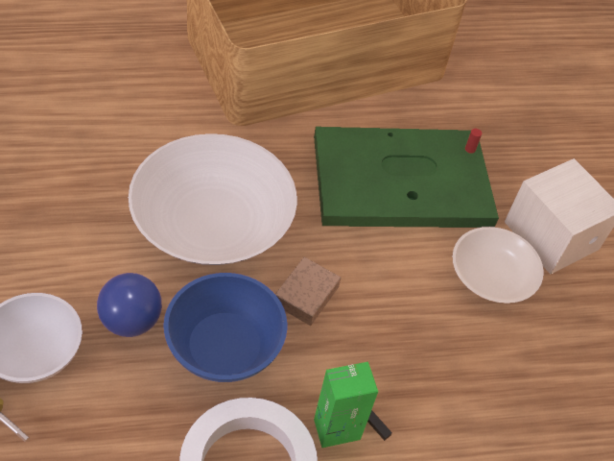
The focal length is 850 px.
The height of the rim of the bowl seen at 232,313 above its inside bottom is 34 mm.
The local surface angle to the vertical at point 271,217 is 50°.
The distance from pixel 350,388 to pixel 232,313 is 173 mm.
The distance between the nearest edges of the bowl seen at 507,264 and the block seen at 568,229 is 8 mm.
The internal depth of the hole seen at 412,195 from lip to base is 11 mm.
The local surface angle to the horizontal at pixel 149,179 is 52°.
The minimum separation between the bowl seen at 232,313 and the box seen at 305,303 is 16 mm.
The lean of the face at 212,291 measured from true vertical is 27°.
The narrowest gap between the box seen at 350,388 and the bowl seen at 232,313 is 52 mm.
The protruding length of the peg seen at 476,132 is 27 mm.
